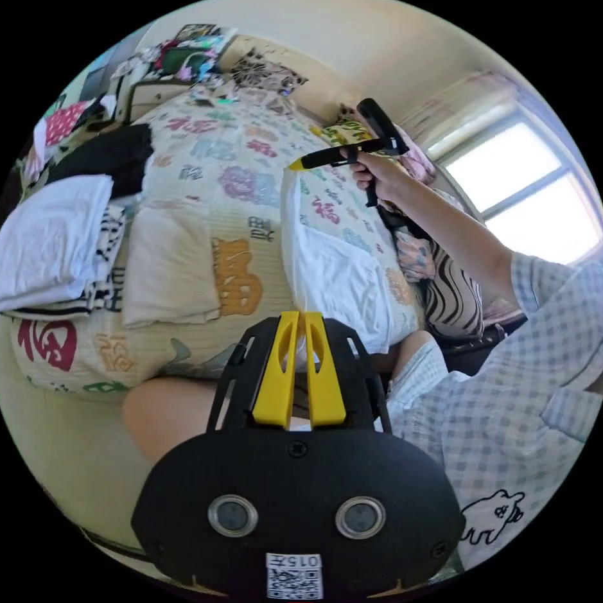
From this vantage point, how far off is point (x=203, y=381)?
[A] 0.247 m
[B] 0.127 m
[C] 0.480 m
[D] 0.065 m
[A]
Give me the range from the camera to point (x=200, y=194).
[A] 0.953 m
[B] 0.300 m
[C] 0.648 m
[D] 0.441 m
[B]
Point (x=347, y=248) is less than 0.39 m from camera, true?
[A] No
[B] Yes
[A]
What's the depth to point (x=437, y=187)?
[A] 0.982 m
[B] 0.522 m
[A]
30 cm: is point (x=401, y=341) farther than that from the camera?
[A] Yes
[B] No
[A]
